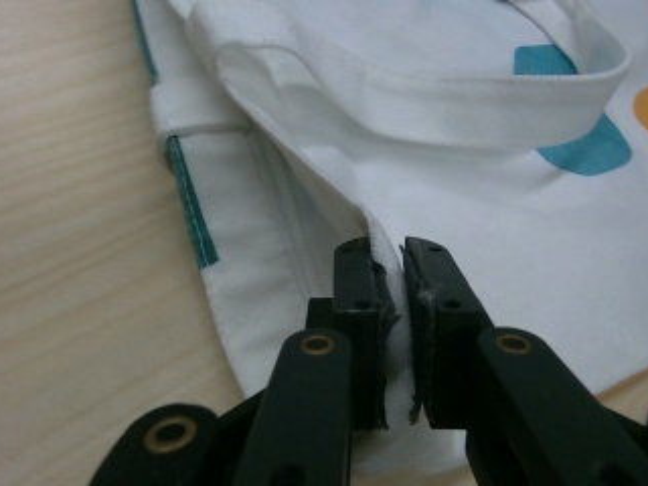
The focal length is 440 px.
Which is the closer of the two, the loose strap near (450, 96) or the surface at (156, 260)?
the surface at (156, 260)
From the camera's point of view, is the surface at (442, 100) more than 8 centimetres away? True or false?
true
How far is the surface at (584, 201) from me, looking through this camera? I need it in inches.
7.0 inches
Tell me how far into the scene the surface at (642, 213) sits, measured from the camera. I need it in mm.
182 millimetres
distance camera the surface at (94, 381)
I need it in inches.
4.7 inches
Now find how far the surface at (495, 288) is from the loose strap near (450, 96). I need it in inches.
3.2 inches
